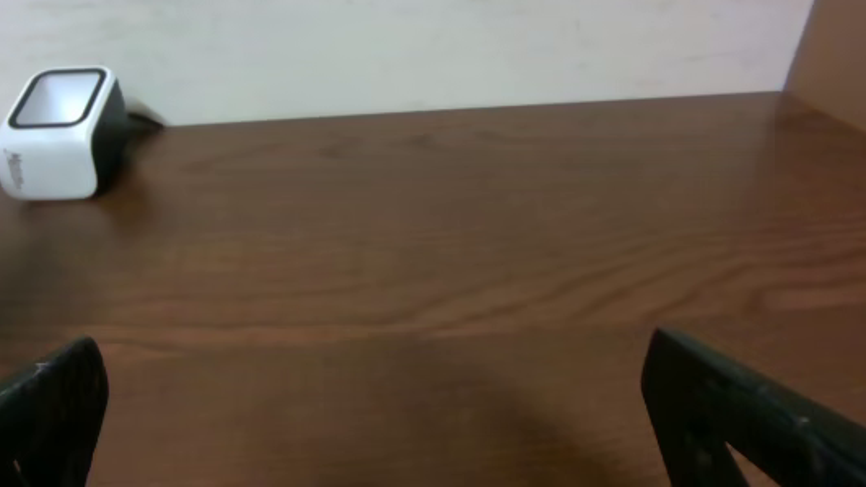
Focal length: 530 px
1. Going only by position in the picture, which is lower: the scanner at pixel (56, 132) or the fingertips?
the fingertips
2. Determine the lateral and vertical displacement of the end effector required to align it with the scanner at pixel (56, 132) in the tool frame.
left: 26.6 cm; down: 6.8 cm
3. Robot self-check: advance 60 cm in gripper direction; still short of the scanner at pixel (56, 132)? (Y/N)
N
